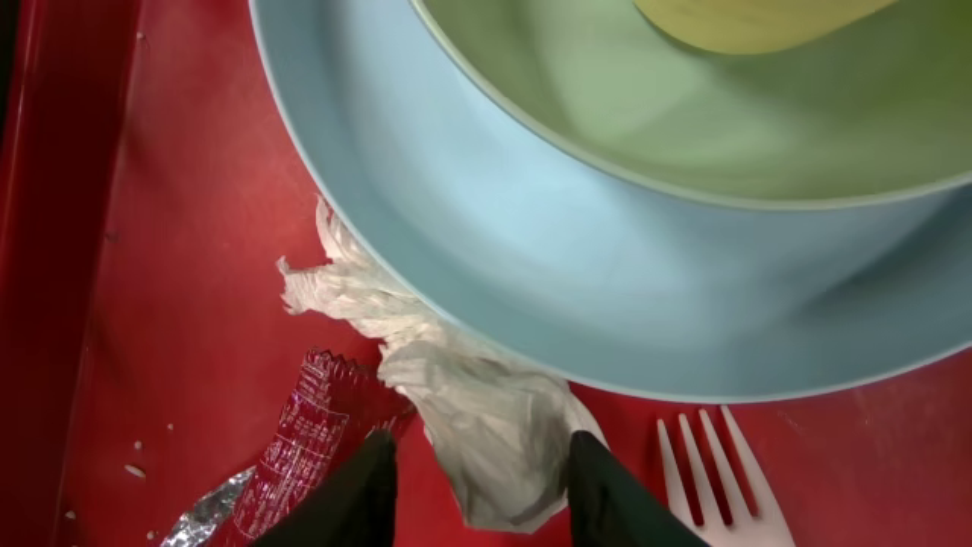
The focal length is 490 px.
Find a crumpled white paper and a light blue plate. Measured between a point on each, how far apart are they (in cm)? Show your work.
Crumpled white paper: pixel (471, 418), depth ≈ 10.2 cm
Light blue plate: pixel (608, 289), depth ≈ 11.4 cm
Gap across the image ≈ 4.1 cm
Depth gap = 11.4 - 10.2 = 1.2 cm
Straight-line distance = √(gap across the image² + depth gap²) = √(4.1² + 1.2²) = 4.3 cm
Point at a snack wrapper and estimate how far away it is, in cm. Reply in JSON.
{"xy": [298, 447], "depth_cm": 11.0}
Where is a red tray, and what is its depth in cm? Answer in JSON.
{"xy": [183, 304], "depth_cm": 13.1}
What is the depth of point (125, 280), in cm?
13.2
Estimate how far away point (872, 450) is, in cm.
11.5
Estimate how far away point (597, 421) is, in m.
0.119
